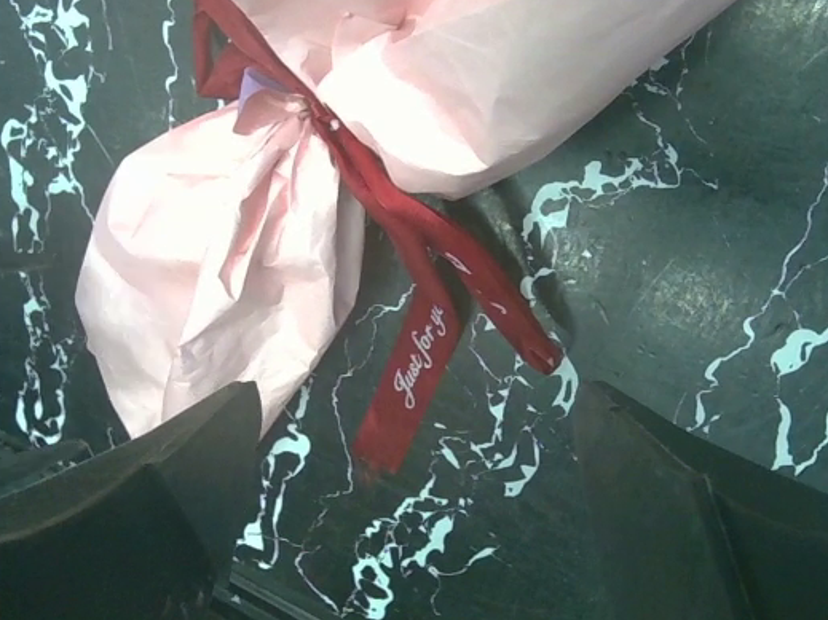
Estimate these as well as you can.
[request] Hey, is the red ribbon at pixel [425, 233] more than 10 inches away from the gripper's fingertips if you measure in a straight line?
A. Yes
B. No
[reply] B. No
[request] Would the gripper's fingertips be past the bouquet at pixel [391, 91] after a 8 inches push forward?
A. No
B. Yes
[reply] B. Yes
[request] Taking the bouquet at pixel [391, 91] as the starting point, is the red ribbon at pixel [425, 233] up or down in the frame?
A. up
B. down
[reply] B. down
